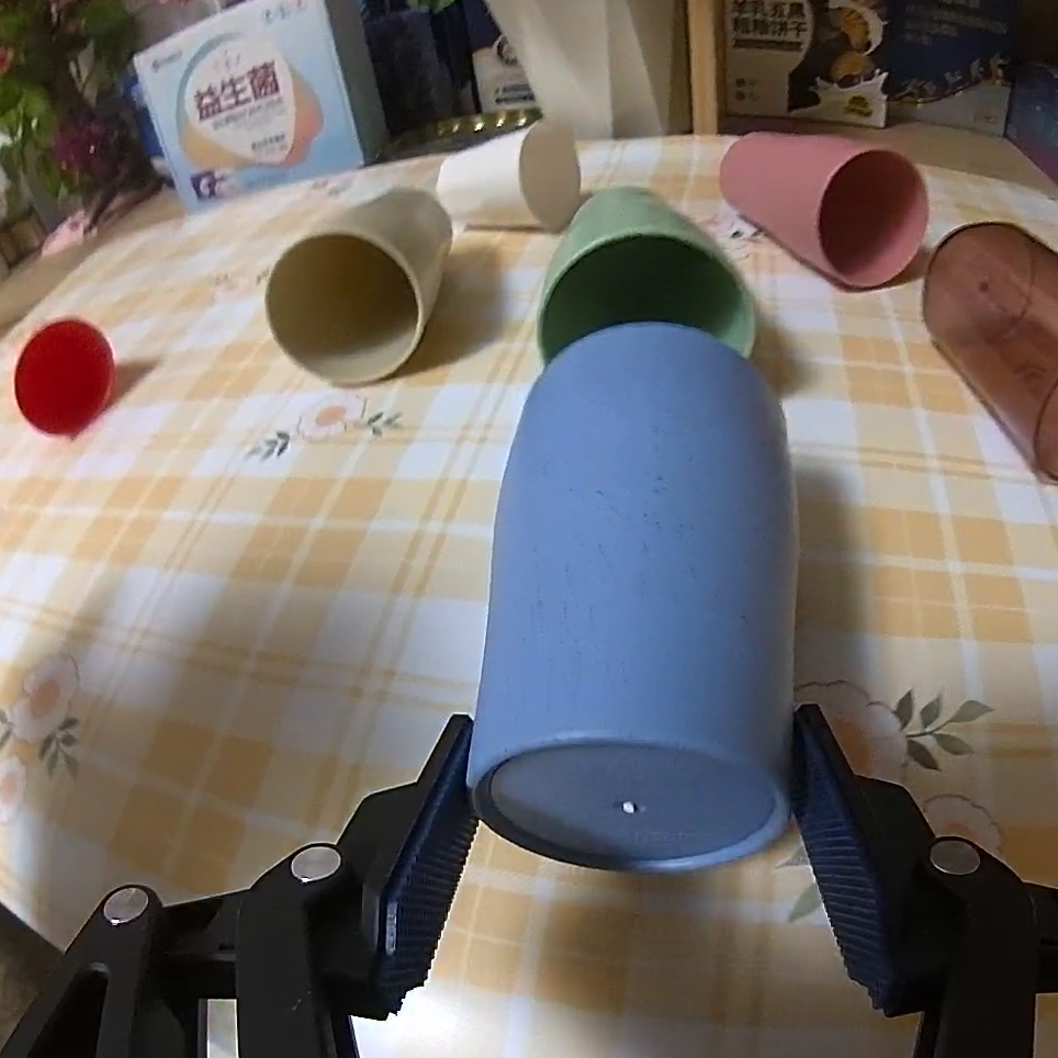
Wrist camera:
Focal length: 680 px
**Moving straight from the camera at a steady speed, which of the blue cup located at (639, 638) or the green cup located at (632, 261) would be reached later?**
the green cup

**If you number the objects in this photo along a horizontal line so that the red cup located at (846, 207) gets a larger number than the green cup located at (632, 261), do you start counting from the left or right?**
left

**When rendering a z-buffer whose values increase with distance from the camera, which has the larger value, the red cup located at (846, 207) or the blue cup located at (639, 638)?**
the red cup

**To avoid crossing, the arm entering from the image's right edge should take which object, the red cup located at (846, 207) or the green cup located at (632, 261)?**
the red cup

